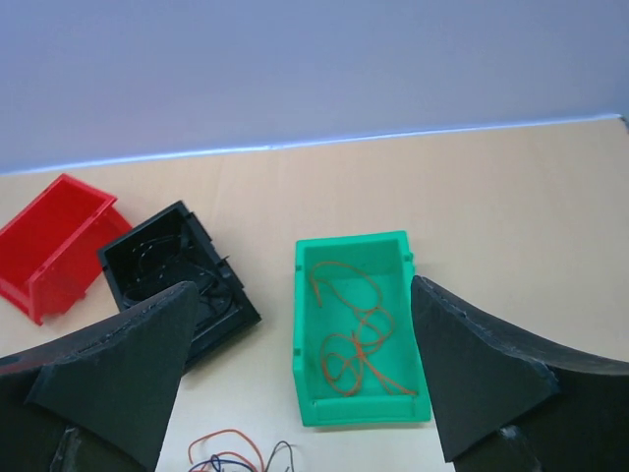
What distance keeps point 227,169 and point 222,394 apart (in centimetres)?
34.4

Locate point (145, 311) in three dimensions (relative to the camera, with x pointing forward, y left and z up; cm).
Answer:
(10.9, 4.8, -2.0)

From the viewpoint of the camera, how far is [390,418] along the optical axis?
13.95 inches

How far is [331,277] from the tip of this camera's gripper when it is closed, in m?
0.32

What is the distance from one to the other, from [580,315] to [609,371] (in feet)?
1.40

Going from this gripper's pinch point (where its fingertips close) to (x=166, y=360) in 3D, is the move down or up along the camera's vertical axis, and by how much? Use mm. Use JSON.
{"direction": "down", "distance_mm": 18}

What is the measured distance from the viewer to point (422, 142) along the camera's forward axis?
1.916ft

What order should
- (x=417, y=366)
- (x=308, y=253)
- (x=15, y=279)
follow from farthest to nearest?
(x=15, y=279) → (x=308, y=253) → (x=417, y=366)

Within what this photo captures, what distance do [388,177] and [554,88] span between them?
25.4 cm

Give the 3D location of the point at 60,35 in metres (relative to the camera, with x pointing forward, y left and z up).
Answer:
(0.495, 0.330, 0.262)

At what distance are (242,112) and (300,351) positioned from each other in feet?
1.26

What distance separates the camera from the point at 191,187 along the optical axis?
60.9 cm

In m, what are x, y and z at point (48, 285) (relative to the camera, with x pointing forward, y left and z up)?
(0.469, 0.327, -0.057)

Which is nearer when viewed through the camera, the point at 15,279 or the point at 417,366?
the point at 417,366

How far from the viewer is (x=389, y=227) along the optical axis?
50.8 centimetres

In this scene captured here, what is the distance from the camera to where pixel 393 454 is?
365 mm

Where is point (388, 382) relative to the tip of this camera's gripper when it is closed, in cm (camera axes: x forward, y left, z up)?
(25.0, -8.0, -12.8)

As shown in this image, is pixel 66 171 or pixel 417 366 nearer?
pixel 417 366

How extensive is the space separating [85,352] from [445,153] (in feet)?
1.83

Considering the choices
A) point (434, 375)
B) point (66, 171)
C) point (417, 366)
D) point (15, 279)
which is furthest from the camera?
point (66, 171)

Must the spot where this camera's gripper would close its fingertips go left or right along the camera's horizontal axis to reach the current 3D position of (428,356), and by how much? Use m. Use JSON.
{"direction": "right", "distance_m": 0.042}

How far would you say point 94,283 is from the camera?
533mm

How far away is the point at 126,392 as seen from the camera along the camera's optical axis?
0.306ft

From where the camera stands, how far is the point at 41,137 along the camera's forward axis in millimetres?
643

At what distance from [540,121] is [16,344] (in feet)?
2.59

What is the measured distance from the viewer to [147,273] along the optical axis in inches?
19.30
